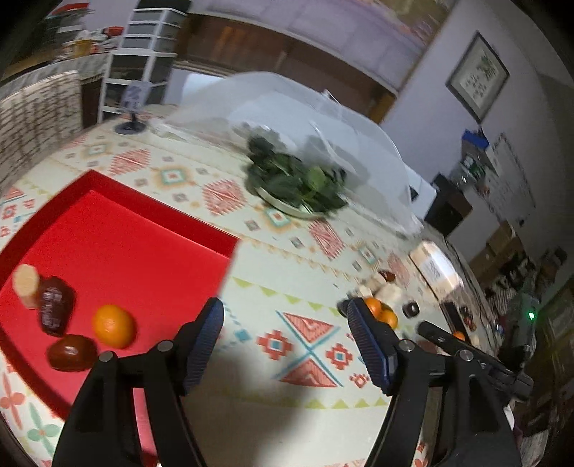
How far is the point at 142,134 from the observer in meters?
0.352

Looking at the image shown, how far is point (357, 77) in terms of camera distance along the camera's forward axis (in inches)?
43.94

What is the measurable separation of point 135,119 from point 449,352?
67.2 centimetres

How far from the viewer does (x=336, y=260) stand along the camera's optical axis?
0.339 meters

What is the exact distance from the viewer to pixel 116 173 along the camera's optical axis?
251 mm

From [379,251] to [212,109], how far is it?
1.567 ft

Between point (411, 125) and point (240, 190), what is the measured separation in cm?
147.3

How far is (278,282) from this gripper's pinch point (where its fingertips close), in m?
0.131

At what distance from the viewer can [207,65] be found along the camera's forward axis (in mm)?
1068

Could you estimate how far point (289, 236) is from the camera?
12.93 inches

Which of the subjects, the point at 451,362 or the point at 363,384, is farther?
the point at 363,384

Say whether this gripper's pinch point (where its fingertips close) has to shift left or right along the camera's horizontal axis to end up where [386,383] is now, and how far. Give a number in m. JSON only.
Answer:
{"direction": "right", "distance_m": 0.037}

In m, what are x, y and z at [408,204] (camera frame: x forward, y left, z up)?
(0.495, -0.313, 0.096)

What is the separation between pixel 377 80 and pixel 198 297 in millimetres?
1504

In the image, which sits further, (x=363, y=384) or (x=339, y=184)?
(x=339, y=184)

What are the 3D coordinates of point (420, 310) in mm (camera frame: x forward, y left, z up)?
(354, -261, -131)

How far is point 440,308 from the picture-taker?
393 mm

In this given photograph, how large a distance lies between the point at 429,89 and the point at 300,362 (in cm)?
170.6

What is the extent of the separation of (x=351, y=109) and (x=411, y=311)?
145.1 centimetres

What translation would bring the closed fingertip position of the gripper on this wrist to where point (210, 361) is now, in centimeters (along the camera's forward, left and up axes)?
(3.3, 6.5, -6.8)

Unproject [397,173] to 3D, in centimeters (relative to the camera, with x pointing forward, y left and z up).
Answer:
(49.1, -28.4, 17.6)

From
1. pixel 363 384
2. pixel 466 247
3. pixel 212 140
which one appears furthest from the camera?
pixel 466 247

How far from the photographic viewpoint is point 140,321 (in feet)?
0.503

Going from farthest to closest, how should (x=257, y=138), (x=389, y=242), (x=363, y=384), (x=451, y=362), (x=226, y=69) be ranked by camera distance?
(x=226, y=69) → (x=389, y=242) → (x=257, y=138) → (x=363, y=384) → (x=451, y=362)

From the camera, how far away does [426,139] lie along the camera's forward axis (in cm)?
125.4

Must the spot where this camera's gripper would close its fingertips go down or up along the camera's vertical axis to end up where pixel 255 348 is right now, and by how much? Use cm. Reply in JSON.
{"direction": "down", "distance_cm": 6.6}

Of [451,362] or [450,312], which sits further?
[450,312]
